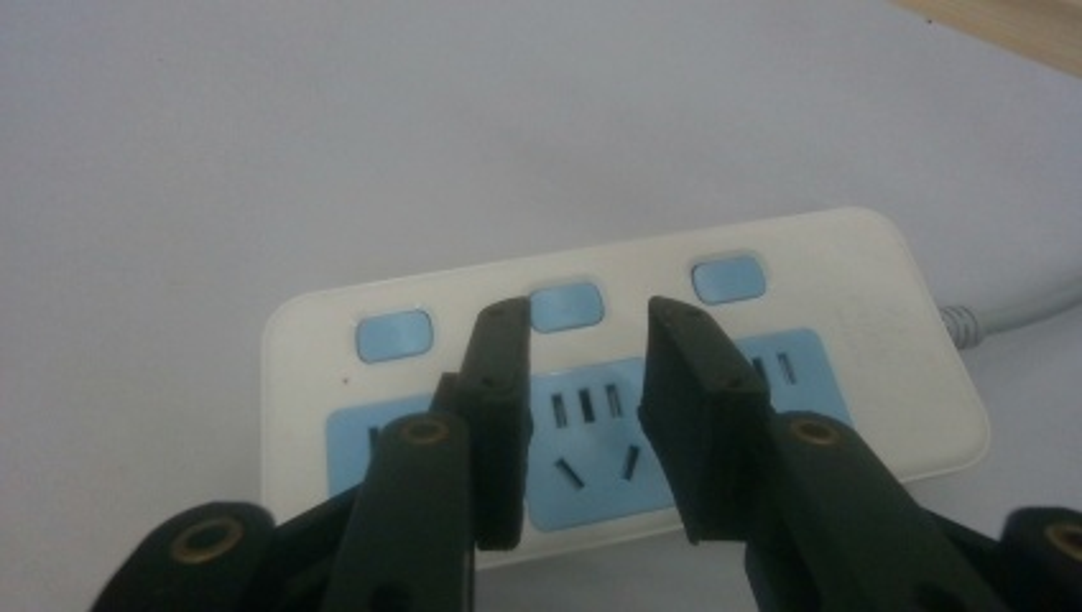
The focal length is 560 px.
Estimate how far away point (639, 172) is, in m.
0.189
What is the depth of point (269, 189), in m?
0.184
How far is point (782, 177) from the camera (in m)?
0.189
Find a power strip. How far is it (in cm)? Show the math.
Location: (805, 281)
Edges: (590, 247), (637, 537)
Size in the image = sqrt((637 - 590)^2 + (537 - 247)^2) = 294 px
True size ≈ 7.0 cm
Depth = focal length * true size / size in the image = 560 * 7.0 / 294 = 13.3 cm
